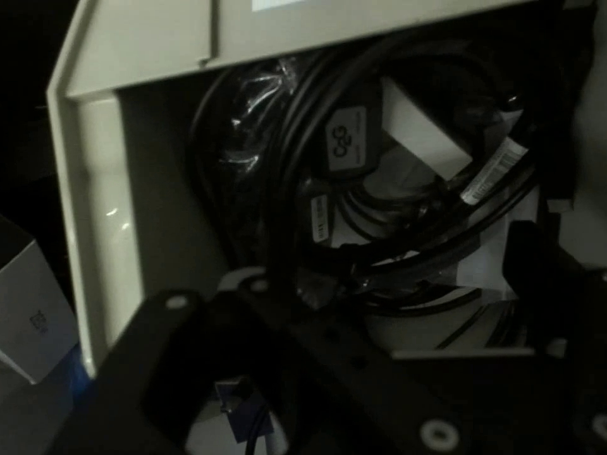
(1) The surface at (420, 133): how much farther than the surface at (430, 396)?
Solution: 0.114 meters farther.
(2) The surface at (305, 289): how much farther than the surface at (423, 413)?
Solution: 0.143 meters farther.
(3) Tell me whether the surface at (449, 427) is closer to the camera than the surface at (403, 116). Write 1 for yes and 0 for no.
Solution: 1
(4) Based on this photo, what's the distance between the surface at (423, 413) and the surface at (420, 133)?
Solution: Best guess: 0.139 meters.
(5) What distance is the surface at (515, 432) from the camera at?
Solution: Around 0.075 meters.
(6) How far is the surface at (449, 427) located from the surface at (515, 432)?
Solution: I get 0.014 meters.
